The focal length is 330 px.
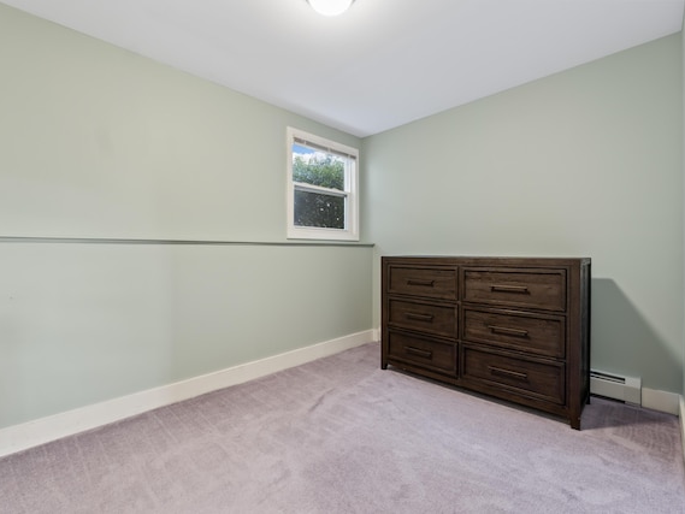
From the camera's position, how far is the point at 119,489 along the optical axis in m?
1.37

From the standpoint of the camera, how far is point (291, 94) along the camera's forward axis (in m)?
2.65

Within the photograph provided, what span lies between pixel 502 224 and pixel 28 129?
312 cm

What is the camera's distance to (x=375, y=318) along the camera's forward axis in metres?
3.70

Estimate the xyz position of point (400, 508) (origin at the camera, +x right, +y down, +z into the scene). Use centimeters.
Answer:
(22, 97, 128)

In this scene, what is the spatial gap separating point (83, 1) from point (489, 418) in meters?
3.14

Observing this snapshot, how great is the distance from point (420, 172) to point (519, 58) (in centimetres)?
118

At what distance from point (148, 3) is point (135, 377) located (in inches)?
82.7

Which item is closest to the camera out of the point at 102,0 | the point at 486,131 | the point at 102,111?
the point at 102,0

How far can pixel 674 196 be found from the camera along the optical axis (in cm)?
201

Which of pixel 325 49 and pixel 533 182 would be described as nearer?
pixel 325 49

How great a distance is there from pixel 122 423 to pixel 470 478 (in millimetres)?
1903

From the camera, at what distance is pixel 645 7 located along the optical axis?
177cm

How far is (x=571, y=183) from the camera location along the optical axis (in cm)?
235

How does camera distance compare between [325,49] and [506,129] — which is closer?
[325,49]

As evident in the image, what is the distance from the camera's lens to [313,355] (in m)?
3.04

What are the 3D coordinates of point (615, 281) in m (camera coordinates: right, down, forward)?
(1.79, 0.16, 2.21)

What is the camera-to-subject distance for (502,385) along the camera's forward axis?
214 cm

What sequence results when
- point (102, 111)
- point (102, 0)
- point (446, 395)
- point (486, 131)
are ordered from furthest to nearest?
point (486, 131), point (446, 395), point (102, 111), point (102, 0)

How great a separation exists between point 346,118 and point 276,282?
5.50 ft

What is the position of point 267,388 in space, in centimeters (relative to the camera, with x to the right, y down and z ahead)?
(-55, 96, 241)

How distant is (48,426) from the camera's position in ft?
5.66

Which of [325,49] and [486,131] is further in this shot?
[486,131]
